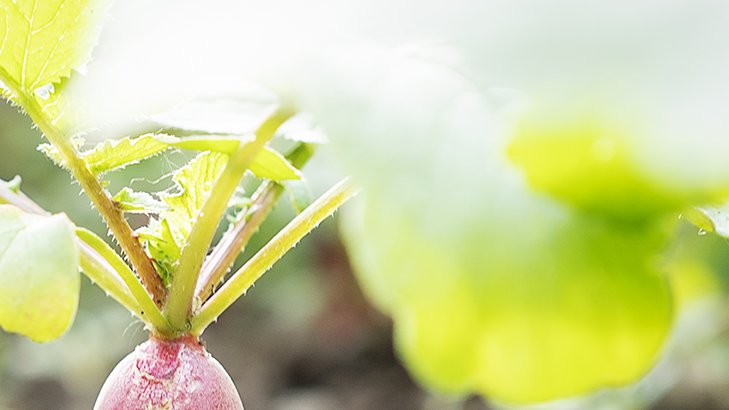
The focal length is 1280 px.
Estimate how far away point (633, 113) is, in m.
0.122
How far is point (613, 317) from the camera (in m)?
0.143
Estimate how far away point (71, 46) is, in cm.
17.5
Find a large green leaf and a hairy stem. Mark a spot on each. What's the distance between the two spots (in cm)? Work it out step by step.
Large green leaf: at (485, 243), depth ≈ 14.2 cm
Hairy stem: at (211, 220), depth ≈ 17.3 cm
Offset across the image ≈ 3.0 cm
Depth offset = 17.3 − 14.2 = 3.1 cm
Total distance = √(offset across the image² + depth offset²) = √(3.0² + 3.1²) = 4.3 cm
